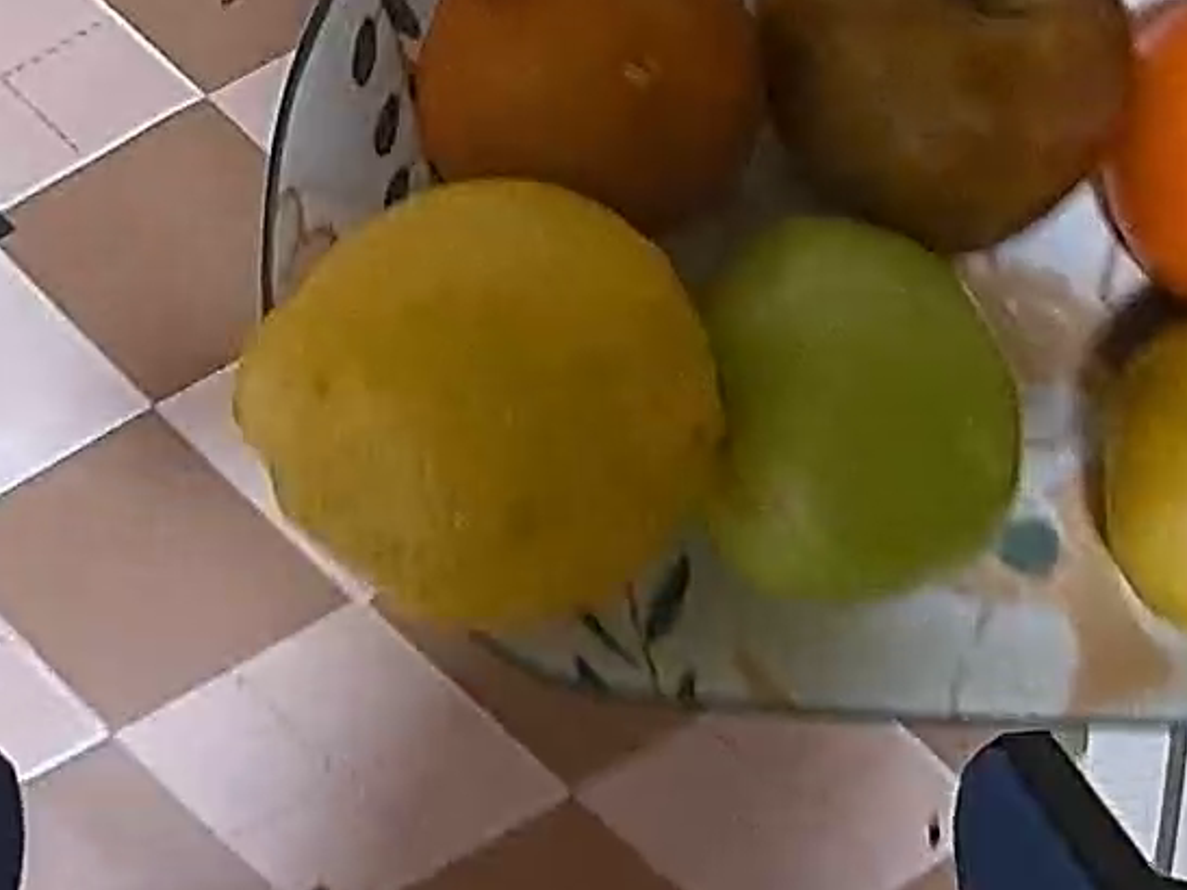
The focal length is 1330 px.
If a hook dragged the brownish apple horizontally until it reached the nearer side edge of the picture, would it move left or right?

Right

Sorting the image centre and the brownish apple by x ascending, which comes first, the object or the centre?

The centre

